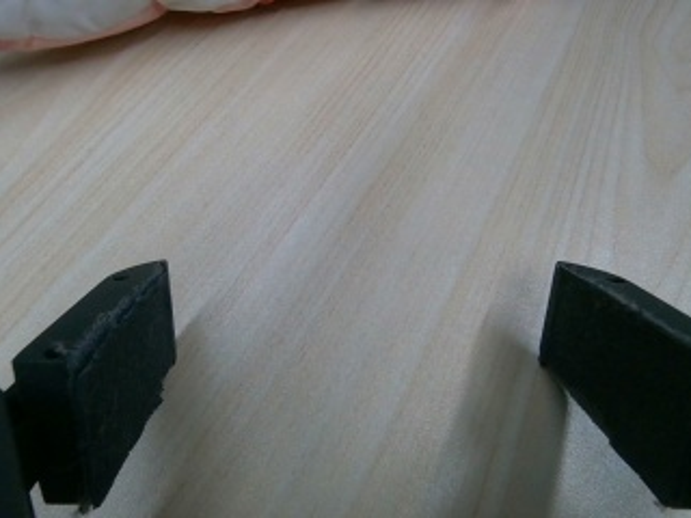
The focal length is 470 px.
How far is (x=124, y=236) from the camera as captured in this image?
0.114 meters

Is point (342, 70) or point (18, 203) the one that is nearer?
point (18, 203)

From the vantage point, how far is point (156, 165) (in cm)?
12.5

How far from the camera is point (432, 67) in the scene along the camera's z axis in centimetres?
14.8

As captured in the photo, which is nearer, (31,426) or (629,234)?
(31,426)

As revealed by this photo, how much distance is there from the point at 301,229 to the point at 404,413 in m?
0.050

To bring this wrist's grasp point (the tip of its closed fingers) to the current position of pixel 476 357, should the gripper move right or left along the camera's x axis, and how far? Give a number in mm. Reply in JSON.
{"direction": "right", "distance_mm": 25}

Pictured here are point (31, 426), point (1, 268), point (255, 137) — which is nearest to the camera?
point (31, 426)

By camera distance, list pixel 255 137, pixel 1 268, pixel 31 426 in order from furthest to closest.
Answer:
pixel 255 137 > pixel 1 268 > pixel 31 426

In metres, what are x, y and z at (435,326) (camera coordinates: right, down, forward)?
(0.020, 0.016, 0.108)

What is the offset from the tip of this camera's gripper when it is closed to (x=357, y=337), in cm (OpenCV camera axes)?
(-0.1, 1.1, -0.7)

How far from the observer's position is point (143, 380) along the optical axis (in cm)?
7.3

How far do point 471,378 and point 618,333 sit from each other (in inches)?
1.49

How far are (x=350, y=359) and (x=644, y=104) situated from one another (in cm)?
12.0

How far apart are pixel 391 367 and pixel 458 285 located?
26mm

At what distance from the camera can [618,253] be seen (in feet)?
0.395

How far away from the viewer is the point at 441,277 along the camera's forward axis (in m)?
0.114

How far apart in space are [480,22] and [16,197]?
153 mm

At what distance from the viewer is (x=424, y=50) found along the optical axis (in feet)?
0.499

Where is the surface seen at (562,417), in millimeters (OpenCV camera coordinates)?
(45, 33, 101)

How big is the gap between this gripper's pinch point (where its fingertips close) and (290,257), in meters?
0.018

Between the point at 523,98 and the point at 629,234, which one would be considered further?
the point at 523,98

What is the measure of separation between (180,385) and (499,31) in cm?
14.8

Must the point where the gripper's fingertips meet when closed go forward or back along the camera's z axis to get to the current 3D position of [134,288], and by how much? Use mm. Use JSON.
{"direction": "back", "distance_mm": 40}

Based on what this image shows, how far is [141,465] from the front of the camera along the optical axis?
90 mm

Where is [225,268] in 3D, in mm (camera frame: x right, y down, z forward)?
(-29, 2, 111)

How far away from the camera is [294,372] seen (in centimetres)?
10.1
